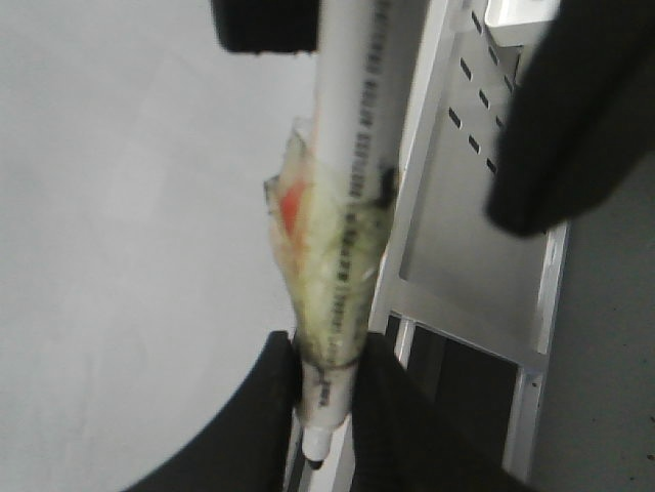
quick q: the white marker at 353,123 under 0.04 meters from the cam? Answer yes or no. No.
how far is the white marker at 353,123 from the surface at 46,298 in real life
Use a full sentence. A string stretched from the surface at 46,298 to the white marker at 353,123 would measure 120 millimeters.
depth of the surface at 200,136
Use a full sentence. The distance between the lens and the surface at 200,136 is 185 millimeters.
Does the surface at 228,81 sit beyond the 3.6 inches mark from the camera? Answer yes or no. Yes.
